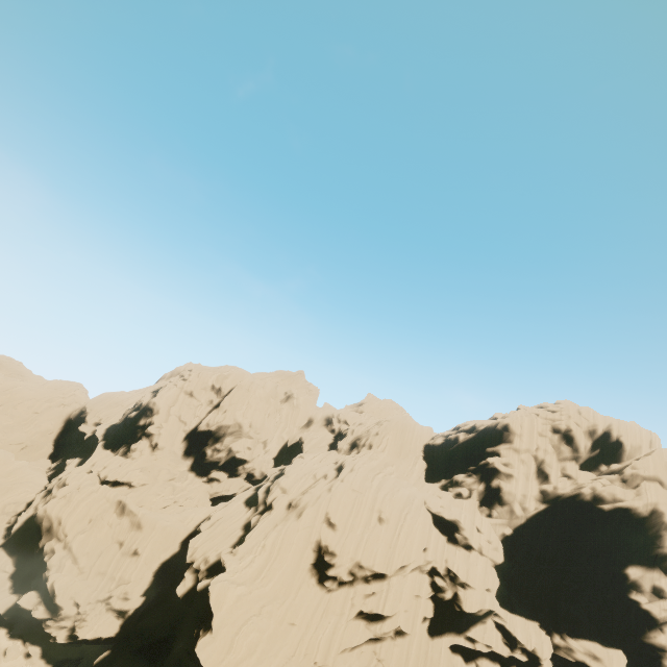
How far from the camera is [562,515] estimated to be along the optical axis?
141ft

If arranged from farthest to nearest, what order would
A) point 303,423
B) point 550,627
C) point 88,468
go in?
point 303,423
point 88,468
point 550,627

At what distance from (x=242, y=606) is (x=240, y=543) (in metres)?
7.98

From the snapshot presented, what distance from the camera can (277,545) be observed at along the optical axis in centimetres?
3681

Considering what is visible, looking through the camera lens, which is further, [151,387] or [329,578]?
[151,387]

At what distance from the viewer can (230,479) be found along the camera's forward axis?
190ft

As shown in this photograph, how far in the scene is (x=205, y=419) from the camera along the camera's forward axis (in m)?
52.8

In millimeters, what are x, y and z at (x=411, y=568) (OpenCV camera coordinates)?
(8687, 26294, 37312)

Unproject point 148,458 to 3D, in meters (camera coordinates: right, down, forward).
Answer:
(-28.05, 18.88, 50.56)

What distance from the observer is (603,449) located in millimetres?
45312

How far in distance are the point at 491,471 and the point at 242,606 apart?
33.8m

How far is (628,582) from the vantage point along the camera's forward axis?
40.5 meters

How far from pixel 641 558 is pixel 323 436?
45821 millimetres

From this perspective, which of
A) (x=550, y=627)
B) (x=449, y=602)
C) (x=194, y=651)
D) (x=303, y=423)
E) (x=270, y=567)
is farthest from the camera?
(x=303, y=423)

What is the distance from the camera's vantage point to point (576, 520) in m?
42.2

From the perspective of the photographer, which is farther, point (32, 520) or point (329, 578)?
point (32, 520)

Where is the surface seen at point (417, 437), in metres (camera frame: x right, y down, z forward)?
(14.48, 17.90, 57.56)

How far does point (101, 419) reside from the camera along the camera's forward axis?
207 ft

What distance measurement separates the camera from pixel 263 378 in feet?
242

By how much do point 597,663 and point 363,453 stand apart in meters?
35.3

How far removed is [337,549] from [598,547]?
3344cm

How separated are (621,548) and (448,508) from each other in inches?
841

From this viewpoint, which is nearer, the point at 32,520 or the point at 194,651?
the point at 194,651
